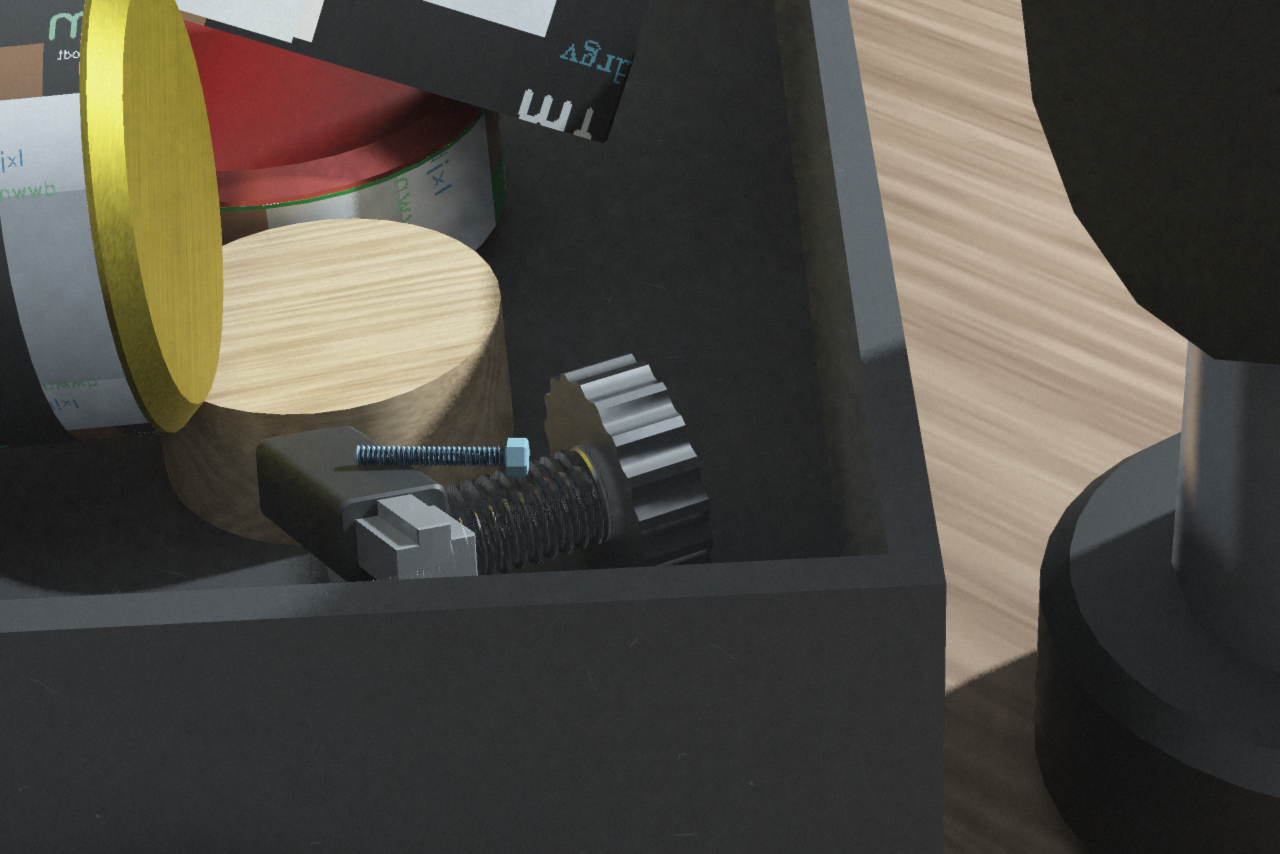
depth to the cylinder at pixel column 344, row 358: 43 cm
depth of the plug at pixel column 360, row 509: 36 cm
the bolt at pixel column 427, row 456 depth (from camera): 38 cm
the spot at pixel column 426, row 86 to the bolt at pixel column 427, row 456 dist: 11 cm
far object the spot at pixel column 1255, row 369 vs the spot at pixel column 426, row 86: the spot at pixel column 426, row 86
